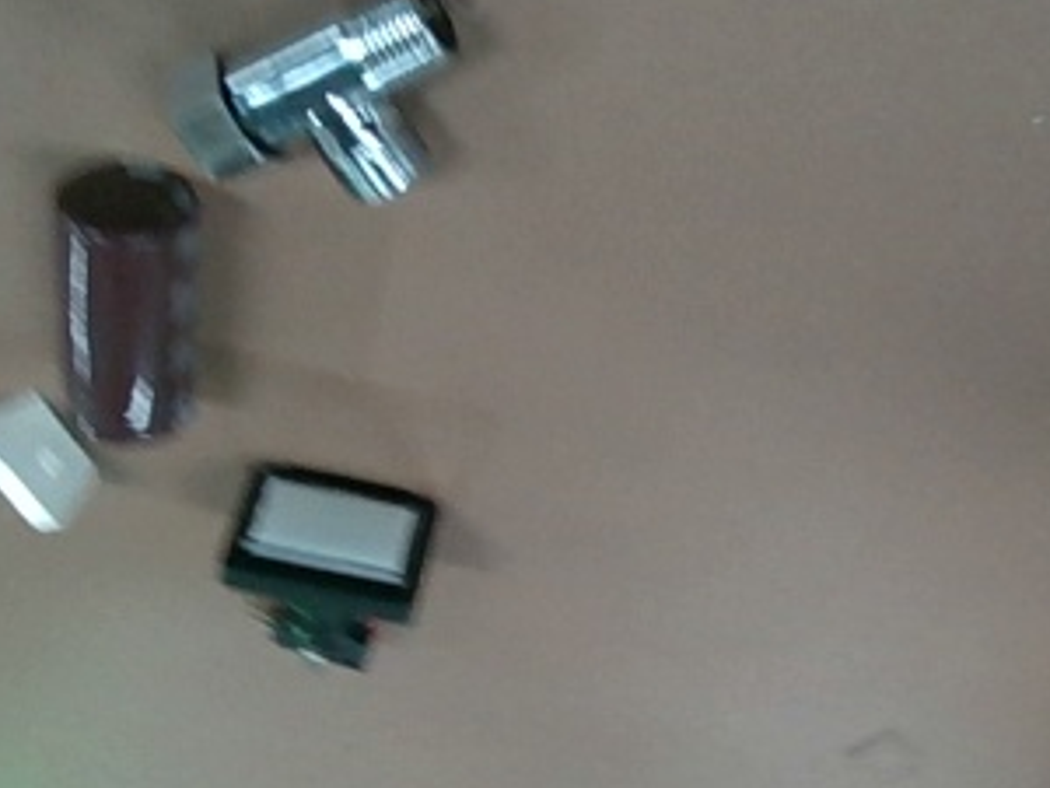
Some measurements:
the dark cylinder long side	6.4cm
required jaw opening for the dark cylinder	2.7cm
nearest pick (the dark cylinder, the black switch)	The dark cylinder
the chrome fitting z-depth	26.5cm
